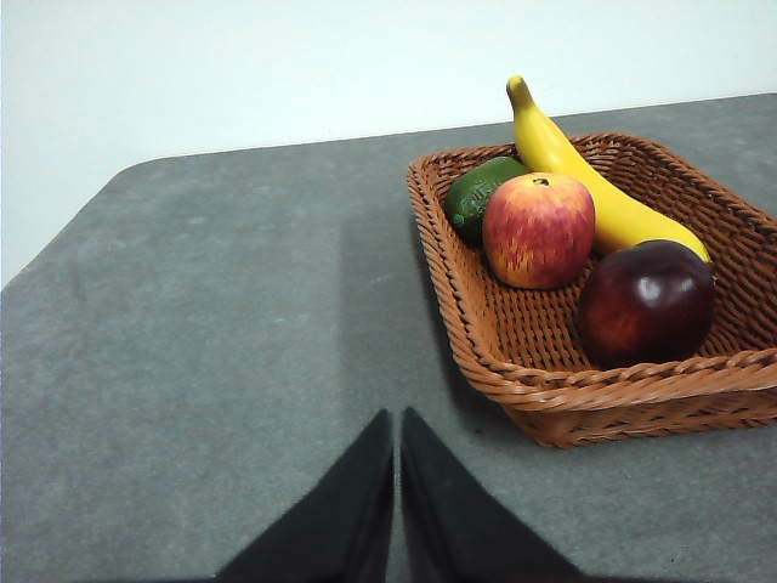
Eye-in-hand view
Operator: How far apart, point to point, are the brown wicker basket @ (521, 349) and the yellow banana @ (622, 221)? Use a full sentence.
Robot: Taking depth into account, the brown wicker basket @ (521, 349) and the yellow banana @ (622, 221) are 0.11 meters apart.
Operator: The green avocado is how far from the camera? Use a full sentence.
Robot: Looking through the camera, the green avocado is about 0.39 meters away.
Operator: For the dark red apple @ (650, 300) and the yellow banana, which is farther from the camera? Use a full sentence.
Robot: Of the dark red apple @ (650, 300) and the yellow banana, the one with the larger depth is the yellow banana.
